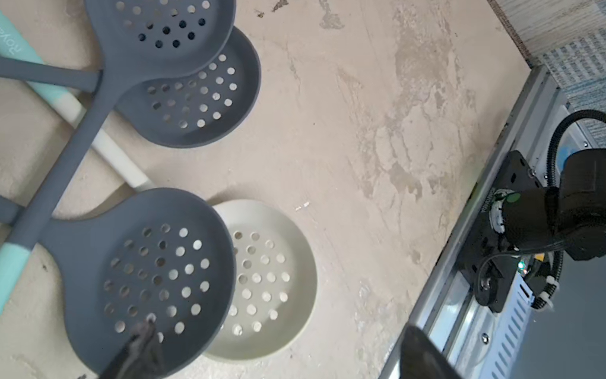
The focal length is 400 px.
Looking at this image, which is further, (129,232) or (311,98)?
(311,98)

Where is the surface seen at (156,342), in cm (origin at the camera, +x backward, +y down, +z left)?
(-9.6, 3.2, 3.4)

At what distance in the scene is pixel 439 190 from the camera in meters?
0.458

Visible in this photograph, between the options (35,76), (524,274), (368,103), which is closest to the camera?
(35,76)

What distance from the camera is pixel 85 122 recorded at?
0.820 feet

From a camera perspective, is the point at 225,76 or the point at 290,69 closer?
the point at 225,76

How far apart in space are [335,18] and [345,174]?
161 mm

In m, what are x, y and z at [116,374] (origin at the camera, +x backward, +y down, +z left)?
(-0.078, 0.031, 0.035)

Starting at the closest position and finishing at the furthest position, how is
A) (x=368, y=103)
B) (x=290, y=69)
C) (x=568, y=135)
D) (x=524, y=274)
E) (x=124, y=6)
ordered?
(x=124, y=6), (x=290, y=69), (x=368, y=103), (x=524, y=274), (x=568, y=135)

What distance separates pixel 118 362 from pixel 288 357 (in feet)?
0.862

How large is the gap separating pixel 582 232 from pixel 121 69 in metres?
0.422

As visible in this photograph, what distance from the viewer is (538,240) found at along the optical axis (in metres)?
0.441

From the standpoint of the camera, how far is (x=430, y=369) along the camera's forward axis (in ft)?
0.291

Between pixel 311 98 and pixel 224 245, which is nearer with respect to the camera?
pixel 224 245

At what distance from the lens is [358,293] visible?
375mm

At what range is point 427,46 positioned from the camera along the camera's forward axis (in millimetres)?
493

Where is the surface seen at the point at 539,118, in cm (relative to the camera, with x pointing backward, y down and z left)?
(-60.0, -10.3, -34.6)

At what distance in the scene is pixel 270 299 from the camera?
288mm

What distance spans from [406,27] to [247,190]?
0.970ft

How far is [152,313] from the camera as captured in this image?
0.251m

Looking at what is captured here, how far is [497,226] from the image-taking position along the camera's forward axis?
1.553 feet

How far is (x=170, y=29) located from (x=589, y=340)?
1.960 ft

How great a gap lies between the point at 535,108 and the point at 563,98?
99 mm
